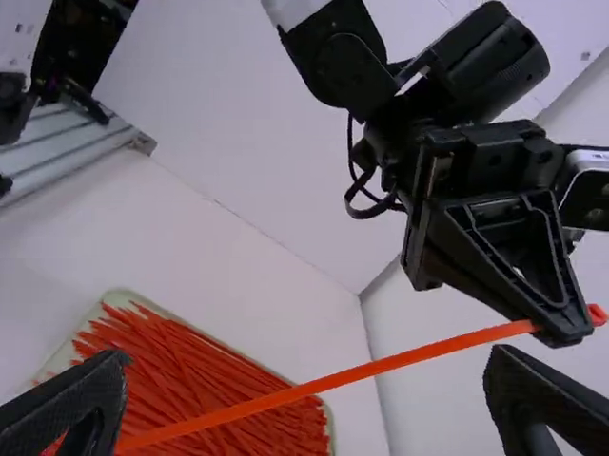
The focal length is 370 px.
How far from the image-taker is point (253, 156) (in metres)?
0.825

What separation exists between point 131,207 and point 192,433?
1.320ft

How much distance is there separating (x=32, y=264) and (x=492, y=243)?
1.611 feet

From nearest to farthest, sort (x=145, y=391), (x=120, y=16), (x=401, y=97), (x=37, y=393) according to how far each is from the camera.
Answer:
(x=37, y=393)
(x=401, y=97)
(x=145, y=391)
(x=120, y=16)

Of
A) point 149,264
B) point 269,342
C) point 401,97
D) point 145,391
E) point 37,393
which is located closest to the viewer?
point 37,393

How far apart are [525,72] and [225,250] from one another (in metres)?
0.597

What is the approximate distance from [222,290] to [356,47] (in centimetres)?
49.1

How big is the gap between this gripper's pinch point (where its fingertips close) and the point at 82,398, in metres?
0.051

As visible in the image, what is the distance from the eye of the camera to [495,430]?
0.518 m

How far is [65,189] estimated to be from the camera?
571mm

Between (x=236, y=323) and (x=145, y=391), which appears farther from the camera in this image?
(x=236, y=323)

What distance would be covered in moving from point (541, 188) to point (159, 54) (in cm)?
75.8

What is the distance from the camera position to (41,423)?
6.6 cm

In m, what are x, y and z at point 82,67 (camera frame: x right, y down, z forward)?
(-0.866, -0.639, 1.432)

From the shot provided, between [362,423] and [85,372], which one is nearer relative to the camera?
[85,372]

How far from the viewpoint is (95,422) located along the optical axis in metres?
0.083

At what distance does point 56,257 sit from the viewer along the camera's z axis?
469 mm

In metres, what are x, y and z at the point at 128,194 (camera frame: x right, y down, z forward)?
(-0.318, -0.069, 0.668)

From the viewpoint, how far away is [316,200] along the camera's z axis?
874 mm

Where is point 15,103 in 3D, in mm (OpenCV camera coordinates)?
(-257, -115, 328)

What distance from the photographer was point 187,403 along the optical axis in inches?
16.59

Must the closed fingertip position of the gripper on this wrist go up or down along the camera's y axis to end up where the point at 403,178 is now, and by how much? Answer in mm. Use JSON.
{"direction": "up", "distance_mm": 70}

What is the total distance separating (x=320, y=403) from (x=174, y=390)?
0.800ft

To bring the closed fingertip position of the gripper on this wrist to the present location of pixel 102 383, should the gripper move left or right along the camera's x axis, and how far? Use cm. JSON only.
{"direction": "left", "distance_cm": 4.7}

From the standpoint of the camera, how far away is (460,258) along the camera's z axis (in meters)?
0.190

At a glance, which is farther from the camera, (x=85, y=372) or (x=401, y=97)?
(x=401, y=97)

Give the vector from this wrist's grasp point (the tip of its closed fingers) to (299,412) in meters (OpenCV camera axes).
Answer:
(-0.010, 0.214, 0.416)
